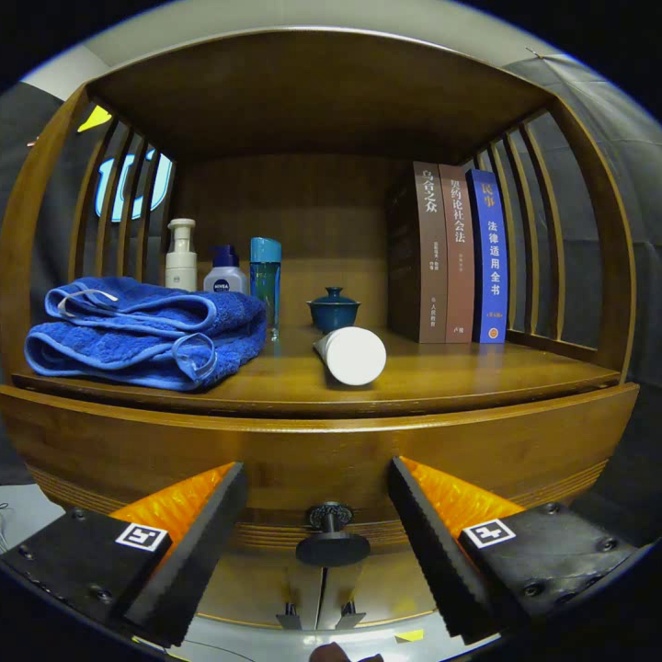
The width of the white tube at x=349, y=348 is 1.4in.
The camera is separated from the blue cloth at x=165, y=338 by 6.9in.
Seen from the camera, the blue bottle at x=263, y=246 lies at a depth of 13.6in.
